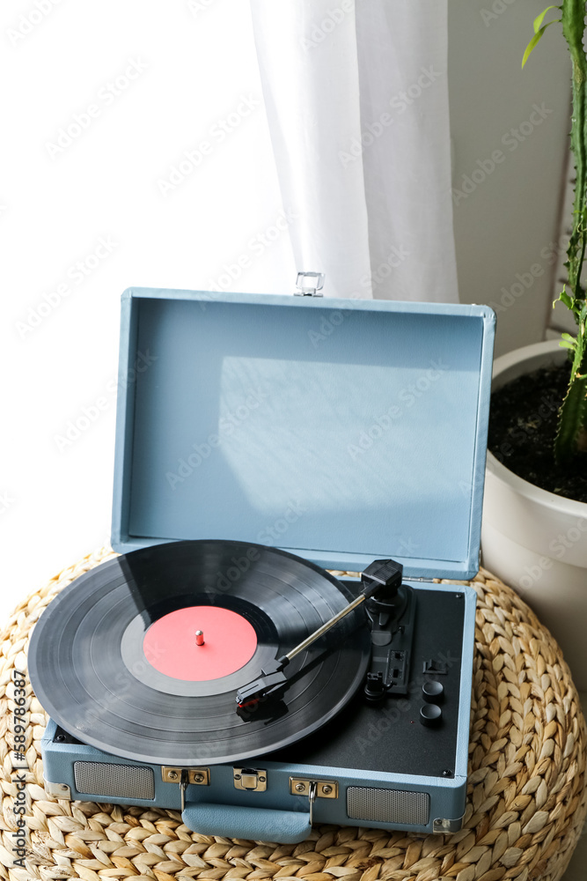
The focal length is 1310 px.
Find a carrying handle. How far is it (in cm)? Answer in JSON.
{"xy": [247, 822], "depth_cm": 106.5}
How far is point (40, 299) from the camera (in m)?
1.381
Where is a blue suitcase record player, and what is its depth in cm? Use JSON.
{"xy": [258, 560], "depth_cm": 122.2}
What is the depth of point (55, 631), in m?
1.146
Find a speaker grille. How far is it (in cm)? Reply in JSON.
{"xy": [388, 805], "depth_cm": 105.5}
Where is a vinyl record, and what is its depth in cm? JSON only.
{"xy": [187, 684], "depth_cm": 111.2}
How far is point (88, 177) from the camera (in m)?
1.335
